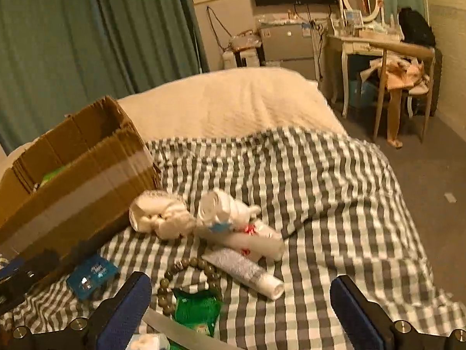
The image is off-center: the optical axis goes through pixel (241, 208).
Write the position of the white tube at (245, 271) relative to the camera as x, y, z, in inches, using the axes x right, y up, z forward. (0.1, -2.5, 9.4)
